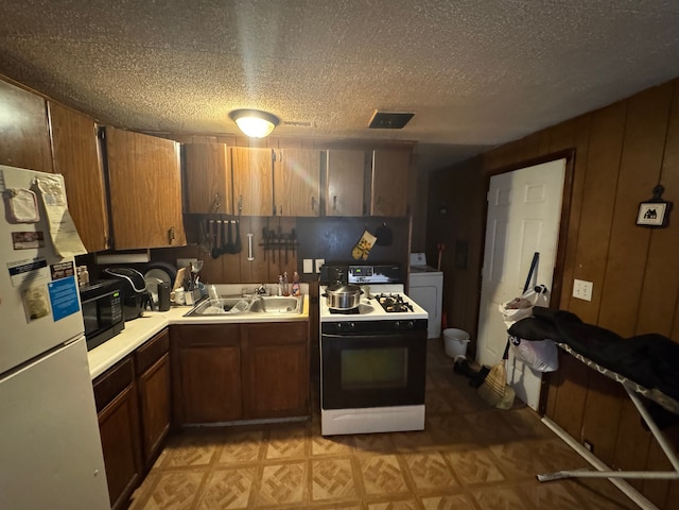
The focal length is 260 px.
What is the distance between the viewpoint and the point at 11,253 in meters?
0.81

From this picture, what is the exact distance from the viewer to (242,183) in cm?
218

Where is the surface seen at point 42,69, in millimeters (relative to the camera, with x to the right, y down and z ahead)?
(-1467, -916, 1301)

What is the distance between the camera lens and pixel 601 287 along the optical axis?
66.4 inches

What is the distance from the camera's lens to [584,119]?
1.78 metres

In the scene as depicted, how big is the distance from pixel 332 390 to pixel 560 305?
1805 mm

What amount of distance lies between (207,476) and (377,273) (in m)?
1.85

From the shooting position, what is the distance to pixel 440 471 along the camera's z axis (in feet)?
5.48

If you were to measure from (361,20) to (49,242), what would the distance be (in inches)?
53.4

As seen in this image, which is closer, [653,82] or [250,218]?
[653,82]

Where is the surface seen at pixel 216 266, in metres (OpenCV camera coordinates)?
(-1.13, 0.10, 2.43)

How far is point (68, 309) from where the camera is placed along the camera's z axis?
3.27ft

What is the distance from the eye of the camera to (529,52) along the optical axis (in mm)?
1130

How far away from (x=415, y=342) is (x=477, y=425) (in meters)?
0.90

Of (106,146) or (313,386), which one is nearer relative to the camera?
(106,146)

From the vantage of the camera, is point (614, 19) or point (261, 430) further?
point (261, 430)

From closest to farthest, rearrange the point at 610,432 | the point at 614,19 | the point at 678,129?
the point at 614,19 → the point at 678,129 → the point at 610,432

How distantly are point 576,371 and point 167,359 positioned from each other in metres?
2.88

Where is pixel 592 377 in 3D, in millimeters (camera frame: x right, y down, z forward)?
(1675, 811, 1741)

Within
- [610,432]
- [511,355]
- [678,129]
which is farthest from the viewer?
[511,355]

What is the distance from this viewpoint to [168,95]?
61.1 inches

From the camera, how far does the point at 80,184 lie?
56.1 inches

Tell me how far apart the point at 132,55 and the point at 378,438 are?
2655mm
